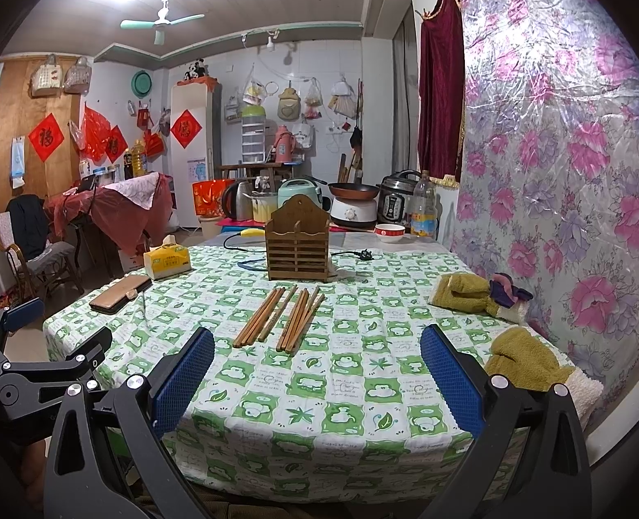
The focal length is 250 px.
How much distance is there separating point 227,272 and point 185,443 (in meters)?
0.462

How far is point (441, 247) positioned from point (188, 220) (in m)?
2.736

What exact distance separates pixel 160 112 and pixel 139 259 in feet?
6.665

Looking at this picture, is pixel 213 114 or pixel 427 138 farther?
pixel 213 114

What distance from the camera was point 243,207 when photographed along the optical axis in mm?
1313

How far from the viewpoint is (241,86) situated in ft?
7.499

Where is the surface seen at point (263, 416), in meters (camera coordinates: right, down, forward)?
(-0.059, 0.167, 0.226)

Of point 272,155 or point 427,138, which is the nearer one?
point 427,138

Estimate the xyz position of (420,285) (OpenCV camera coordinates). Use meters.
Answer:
(0.239, 0.062, 0.566)

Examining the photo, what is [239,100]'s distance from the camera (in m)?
2.333

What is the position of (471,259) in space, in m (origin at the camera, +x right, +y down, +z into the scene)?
(0.537, 0.000, 0.779)

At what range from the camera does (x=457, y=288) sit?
434 mm

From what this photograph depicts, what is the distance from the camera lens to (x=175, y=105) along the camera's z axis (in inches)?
82.50

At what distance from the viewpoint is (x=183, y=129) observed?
2.216m

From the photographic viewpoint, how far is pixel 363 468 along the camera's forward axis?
0.649ft

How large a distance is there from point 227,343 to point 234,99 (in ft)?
9.493

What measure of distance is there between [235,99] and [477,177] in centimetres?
270.0

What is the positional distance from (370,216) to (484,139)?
649mm

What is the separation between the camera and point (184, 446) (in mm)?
215

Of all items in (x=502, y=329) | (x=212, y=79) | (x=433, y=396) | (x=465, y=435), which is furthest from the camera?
(x=212, y=79)

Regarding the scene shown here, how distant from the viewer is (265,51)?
82.65 inches

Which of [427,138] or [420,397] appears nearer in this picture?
[420,397]

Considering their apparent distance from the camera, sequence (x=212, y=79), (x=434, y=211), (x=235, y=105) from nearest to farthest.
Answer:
1. (x=434, y=211)
2. (x=212, y=79)
3. (x=235, y=105)
